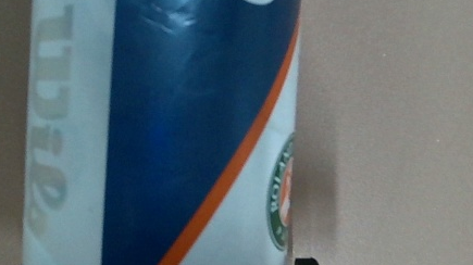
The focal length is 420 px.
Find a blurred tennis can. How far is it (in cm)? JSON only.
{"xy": [175, 115], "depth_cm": 9.0}
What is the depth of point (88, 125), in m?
0.09
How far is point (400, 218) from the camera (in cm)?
16.3
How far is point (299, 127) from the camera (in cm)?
15.8
